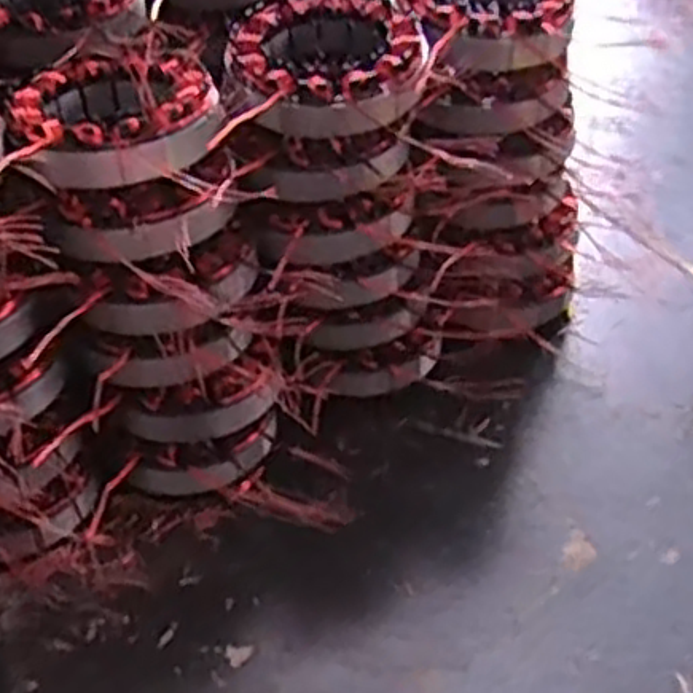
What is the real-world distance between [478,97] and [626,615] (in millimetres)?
243

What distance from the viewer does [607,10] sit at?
0.920m

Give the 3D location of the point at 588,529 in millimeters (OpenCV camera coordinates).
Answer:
(113, 85, 484)

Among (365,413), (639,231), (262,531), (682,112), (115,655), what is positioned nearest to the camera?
(115,655)

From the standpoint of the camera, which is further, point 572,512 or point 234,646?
point 572,512

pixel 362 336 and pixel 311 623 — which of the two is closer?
pixel 311 623

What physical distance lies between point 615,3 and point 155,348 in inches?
26.61

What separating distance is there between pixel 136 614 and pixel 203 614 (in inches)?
1.15

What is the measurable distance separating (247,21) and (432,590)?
0.885ft

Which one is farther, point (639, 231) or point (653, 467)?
point (639, 231)

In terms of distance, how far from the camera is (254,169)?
1.448ft

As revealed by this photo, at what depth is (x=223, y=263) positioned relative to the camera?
43.7 centimetres

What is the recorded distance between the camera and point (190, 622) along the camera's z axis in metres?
0.442

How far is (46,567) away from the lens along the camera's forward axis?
0.458 m

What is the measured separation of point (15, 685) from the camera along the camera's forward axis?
0.417 meters

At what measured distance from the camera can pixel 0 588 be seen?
453mm

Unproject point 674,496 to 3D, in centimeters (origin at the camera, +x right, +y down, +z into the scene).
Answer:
(15.8, 7.2, 49.9)

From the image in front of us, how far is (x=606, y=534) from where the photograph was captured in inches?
18.97

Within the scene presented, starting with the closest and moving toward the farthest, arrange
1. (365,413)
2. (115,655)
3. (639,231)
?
(115,655)
(365,413)
(639,231)

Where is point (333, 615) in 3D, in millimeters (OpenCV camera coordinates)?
(-6, 116, 444)

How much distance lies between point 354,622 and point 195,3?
0.323 m

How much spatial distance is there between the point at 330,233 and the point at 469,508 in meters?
0.148

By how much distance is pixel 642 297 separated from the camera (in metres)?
0.600
